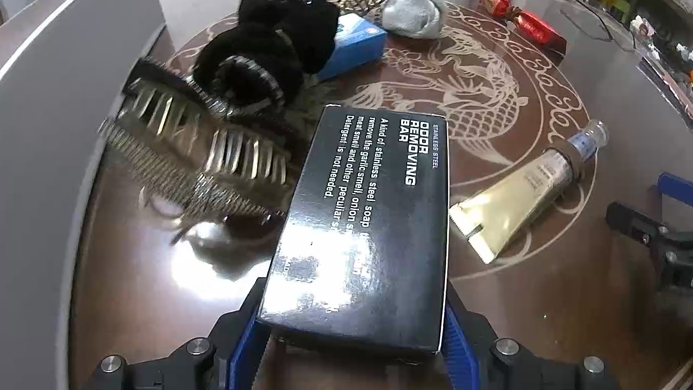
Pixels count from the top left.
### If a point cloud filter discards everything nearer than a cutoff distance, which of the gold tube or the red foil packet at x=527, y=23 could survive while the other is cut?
the red foil packet

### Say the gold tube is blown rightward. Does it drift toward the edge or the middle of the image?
the edge

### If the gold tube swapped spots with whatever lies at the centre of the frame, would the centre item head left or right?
right

